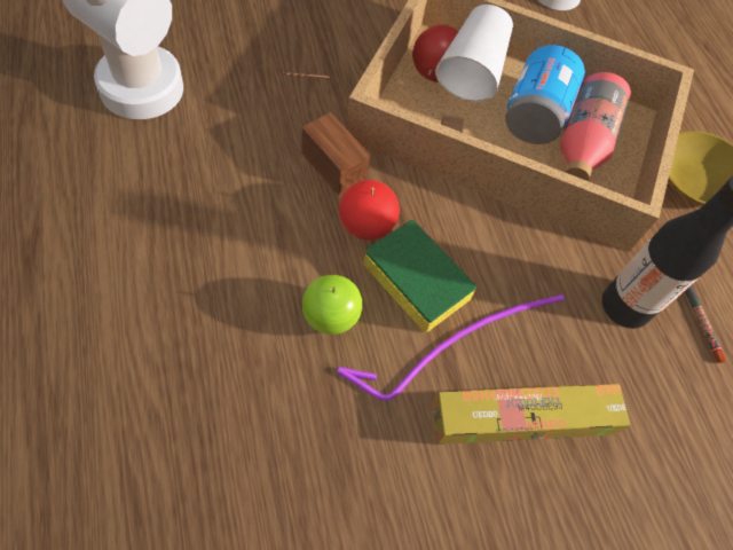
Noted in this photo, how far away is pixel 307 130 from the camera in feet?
2.543

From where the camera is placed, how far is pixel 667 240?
0.629 metres

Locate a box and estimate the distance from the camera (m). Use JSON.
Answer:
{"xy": [529, 414], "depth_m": 0.646}

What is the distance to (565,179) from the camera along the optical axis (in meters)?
0.744

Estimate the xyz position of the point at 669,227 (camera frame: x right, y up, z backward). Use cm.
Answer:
(29.4, 4.6, -63.2)

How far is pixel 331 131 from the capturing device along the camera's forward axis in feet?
2.552

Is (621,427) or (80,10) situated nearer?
(621,427)

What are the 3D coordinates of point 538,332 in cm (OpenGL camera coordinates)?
(19.3, -6.5, -73.1)

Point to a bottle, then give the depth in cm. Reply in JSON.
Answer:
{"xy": [594, 123], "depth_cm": 80.1}

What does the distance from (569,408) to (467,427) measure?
10.8cm

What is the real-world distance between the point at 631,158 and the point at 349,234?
0.398m

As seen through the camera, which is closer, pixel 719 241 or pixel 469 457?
pixel 719 241

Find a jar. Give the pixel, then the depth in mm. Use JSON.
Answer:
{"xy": [544, 94], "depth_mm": 801}

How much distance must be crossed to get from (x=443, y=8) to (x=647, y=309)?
50.3 centimetres

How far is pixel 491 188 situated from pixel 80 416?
0.525m

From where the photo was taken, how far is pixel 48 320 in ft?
2.244

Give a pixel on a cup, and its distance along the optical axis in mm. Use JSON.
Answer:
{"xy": [479, 47], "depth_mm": 775}

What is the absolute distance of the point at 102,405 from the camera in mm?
647

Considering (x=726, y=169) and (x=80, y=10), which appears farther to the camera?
(x=726, y=169)

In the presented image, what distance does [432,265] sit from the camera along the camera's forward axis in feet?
2.371

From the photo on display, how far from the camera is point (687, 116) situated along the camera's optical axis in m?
0.917
